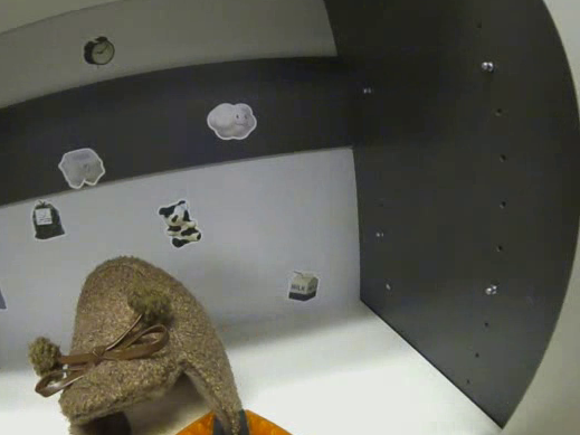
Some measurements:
the white shelf located at (390, 402) camera depth ... 26.4 centimetres
lens-to-pixel (22, 90) distance ... 28.5 centimetres
range to pixel (308, 264) ... 43.5 centimetres
pixel (13, 74) observed depth ... 27.6 centimetres
